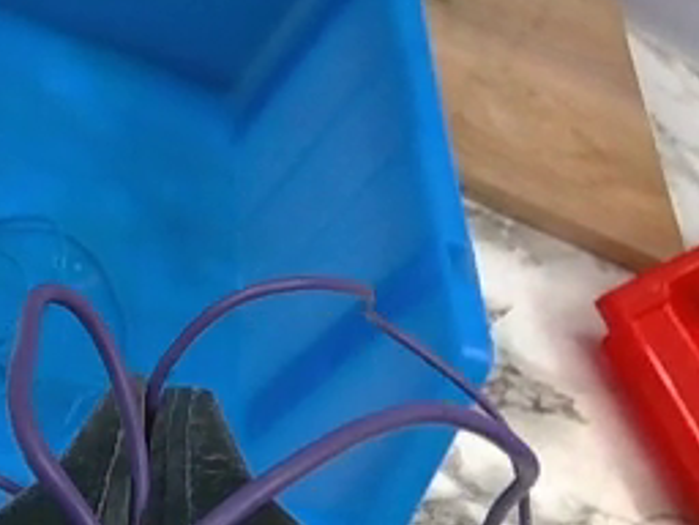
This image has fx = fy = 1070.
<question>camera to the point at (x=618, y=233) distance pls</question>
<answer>The depth is 21.4 inches.</answer>
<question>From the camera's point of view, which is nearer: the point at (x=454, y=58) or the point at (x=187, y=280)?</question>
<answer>It looks like the point at (x=187, y=280) is nearer.</answer>
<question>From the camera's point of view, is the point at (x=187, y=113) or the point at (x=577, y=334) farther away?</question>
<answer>The point at (x=577, y=334).</answer>
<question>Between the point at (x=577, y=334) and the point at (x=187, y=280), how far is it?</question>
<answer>7.9 inches or so.</answer>
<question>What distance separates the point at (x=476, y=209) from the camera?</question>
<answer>The point at (x=476, y=209) sits about 20.0 inches away.</answer>
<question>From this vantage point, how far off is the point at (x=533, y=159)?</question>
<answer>Roughly 21.2 inches.</answer>
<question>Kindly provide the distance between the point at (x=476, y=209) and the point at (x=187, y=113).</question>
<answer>Estimated: 6.0 inches.</answer>
